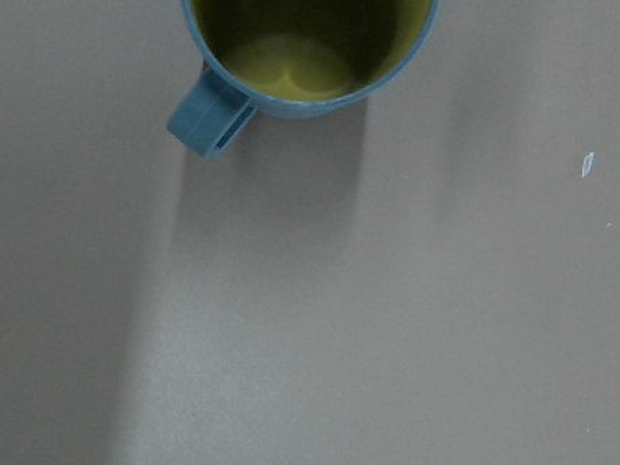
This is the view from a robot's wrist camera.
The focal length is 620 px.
> If I'm looking through this camera, how far away is the spot at (502,360)? Reply in plain English.
The spot at (502,360) lies at roughly 32.0 centimeters from the camera.
> If I'm looking through this camera, how far away is the slate-blue cup @ (312,0)? Reply in plain English.
The slate-blue cup @ (312,0) lies at roughly 28.6 centimeters from the camera.
> If I'm looking through this camera, how far away is the spot at (351,410)? Reply in plain English.
The spot at (351,410) lies at roughly 31.4 centimeters from the camera.
> If I'm looking through this camera, how far away is the spot at (609,301)? Reply in plain English.
The spot at (609,301) lies at roughly 32.2 centimeters from the camera.
> If I'm looking through this camera, how far away is the spot at (197,7)? Reply in plain English.
The spot at (197,7) lies at roughly 22.1 centimeters from the camera.
> If I'm looking through this camera, how far away is the spot at (6,74)? Reply in plain English.
The spot at (6,74) lies at roughly 27.8 centimeters from the camera.
> Where along the depth axis is the spot at (462,179), counting from the camera? Reply in plain English.
From where the picture was taken, the spot at (462,179) is about 30.6 centimeters away.
